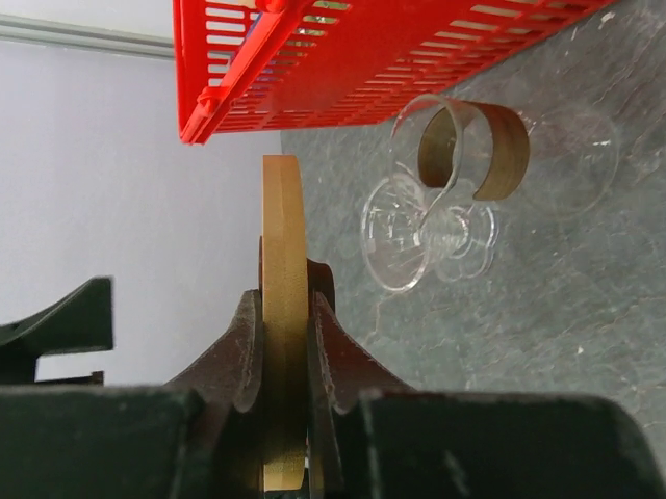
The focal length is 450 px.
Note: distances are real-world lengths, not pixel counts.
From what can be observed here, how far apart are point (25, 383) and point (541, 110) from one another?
0.43 m

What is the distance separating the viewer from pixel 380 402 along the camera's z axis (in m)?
0.03

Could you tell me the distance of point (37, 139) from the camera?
0.72 m

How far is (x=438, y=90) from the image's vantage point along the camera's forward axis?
0.45 m

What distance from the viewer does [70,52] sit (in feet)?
2.51

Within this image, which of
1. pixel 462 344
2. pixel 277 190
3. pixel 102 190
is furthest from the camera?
pixel 102 190

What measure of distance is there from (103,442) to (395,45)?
0.33 meters

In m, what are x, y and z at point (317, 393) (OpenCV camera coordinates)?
(-0.003, 0.023, 0.070)

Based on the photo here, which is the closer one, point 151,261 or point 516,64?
point 516,64

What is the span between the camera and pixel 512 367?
39.9cm

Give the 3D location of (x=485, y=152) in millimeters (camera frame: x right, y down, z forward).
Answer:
(91, -58, 277)

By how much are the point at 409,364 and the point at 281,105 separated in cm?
32.2

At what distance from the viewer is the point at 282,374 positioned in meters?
0.10

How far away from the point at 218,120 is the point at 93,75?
0.54 meters

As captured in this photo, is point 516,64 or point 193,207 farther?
point 193,207

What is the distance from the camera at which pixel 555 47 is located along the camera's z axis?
35.5cm

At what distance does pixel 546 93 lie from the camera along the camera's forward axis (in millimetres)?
362
